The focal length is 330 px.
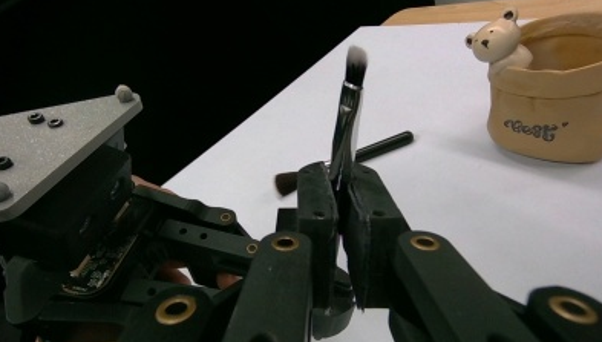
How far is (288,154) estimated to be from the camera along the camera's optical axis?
41.0 centimetres

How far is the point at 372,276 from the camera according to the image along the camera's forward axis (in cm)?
8.0

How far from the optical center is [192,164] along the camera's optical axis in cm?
52.5

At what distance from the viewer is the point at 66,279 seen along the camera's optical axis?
0.424ft

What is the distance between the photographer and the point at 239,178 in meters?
0.424

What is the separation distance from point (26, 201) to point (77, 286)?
0.044m

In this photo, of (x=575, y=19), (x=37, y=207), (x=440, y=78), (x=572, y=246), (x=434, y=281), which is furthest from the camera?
(x=440, y=78)

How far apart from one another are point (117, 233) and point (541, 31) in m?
0.290

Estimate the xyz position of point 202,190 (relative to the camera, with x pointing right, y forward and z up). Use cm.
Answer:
(-13.1, 44.7, -2.7)

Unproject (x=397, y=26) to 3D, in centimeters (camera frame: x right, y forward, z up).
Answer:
(15.5, 53.0, 23.1)

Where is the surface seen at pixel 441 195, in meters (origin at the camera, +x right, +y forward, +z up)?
(0.110, 0.259, -0.019)

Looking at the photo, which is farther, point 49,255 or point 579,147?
point 579,147

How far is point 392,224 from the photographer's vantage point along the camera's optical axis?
3.06 inches

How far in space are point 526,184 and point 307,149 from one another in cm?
22.8

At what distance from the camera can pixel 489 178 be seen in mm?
249

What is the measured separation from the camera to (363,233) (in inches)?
3.09

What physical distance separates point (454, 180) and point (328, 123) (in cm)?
18.9

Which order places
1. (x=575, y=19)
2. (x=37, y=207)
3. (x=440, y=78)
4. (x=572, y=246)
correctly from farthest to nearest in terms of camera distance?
(x=440, y=78) → (x=575, y=19) → (x=572, y=246) → (x=37, y=207)

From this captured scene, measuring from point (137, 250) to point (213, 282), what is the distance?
4.0 cm

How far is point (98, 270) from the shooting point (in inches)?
5.23

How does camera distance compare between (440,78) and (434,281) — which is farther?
(440,78)

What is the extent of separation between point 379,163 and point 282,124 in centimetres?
19.3
